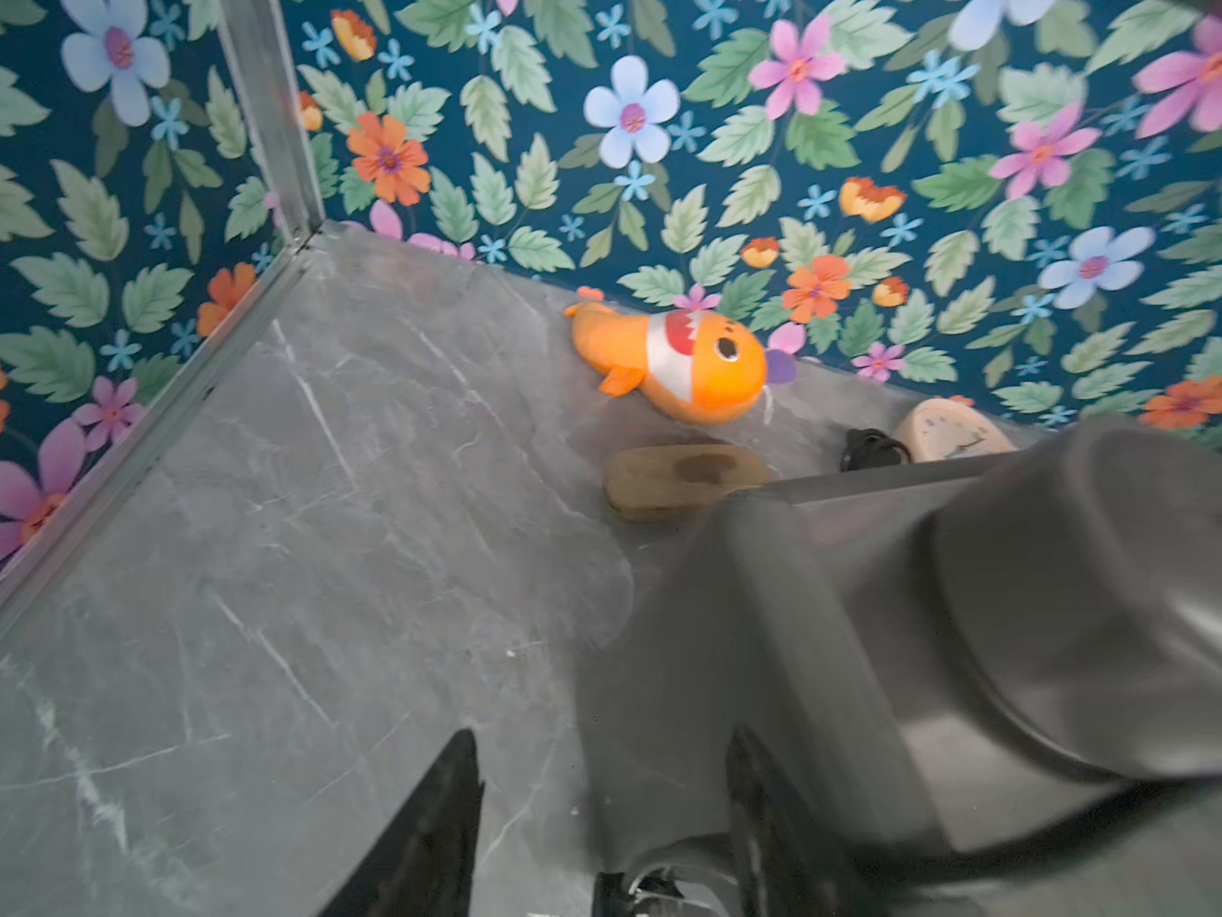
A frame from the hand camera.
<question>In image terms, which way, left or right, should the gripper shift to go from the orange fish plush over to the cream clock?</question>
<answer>right</answer>
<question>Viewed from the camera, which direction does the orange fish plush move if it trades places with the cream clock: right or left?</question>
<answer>right</answer>
